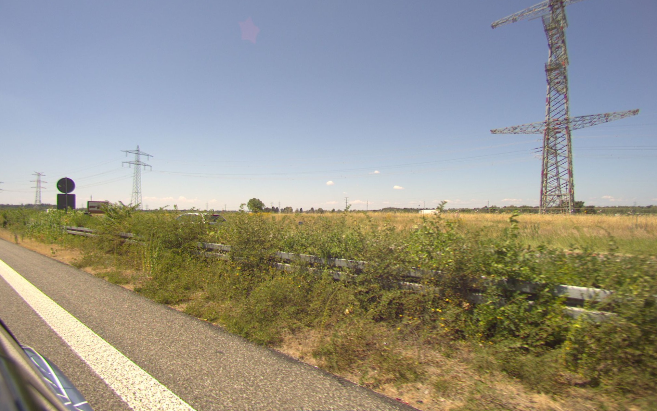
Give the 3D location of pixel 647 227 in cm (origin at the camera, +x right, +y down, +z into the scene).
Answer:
(1792, 127, 1890)

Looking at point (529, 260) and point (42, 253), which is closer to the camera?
point (529, 260)

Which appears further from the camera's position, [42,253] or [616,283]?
[42,253]

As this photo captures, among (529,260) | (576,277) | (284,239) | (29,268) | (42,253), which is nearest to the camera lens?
(576,277)

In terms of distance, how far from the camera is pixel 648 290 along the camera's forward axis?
2.54 m

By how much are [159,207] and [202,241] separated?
220 centimetres

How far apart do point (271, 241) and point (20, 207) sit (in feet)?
95.5

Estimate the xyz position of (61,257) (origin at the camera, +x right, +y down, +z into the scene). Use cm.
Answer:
(-820, 162, 1068)

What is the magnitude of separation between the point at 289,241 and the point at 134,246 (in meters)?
5.63

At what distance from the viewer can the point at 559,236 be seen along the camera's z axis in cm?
2093

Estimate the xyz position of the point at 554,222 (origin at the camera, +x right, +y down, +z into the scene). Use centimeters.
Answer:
(1653, 128, 2446)

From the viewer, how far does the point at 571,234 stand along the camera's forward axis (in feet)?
67.7

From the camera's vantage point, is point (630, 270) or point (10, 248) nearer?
point (630, 270)

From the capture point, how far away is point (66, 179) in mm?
16715

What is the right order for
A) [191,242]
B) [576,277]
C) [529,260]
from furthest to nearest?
1. [191,242]
2. [529,260]
3. [576,277]

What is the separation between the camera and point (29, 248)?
522 inches

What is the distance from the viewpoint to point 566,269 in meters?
3.16

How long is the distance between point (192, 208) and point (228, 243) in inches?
43.3

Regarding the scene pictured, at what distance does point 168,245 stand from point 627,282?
7872 millimetres

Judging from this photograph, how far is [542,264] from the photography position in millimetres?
3317

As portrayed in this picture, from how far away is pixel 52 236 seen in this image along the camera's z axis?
1585cm

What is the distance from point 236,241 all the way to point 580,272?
19.0ft

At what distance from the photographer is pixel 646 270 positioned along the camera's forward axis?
288cm
